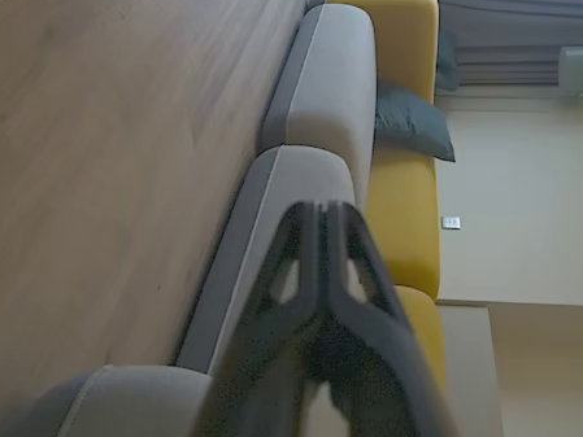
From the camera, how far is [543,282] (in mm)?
2580

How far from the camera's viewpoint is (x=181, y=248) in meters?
1.476

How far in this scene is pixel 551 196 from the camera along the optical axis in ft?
9.753

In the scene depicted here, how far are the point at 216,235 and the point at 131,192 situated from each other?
53.3cm

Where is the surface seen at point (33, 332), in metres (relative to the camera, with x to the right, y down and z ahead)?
(-0.355, 0.154, 0.920)

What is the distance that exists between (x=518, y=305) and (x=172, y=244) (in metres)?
1.624

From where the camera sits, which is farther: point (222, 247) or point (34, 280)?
point (222, 247)

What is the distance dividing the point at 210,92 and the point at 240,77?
0.277 meters

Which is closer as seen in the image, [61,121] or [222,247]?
[61,121]

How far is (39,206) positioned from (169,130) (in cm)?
49.7

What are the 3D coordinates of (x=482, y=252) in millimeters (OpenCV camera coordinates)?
(827, 144, 2743)

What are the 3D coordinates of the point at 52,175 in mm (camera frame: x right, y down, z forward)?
(-346, -65, 940)

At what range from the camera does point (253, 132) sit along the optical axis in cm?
204.8

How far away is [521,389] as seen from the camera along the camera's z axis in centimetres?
252.3

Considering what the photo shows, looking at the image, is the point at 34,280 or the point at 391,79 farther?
the point at 391,79

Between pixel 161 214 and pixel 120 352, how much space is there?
29.6cm

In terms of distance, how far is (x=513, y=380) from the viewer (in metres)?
2.563

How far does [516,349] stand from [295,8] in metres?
1.708

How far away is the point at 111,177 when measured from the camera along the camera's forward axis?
44.16 inches

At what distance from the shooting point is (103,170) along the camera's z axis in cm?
109.1

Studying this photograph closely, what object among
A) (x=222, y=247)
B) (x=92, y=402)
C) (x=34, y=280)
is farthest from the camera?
(x=222, y=247)

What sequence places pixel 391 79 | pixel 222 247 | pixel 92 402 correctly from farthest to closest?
1. pixel 391 79
2. pixel 222 247
3. pixel 92 402

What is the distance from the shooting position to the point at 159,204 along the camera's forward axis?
1.339 metres
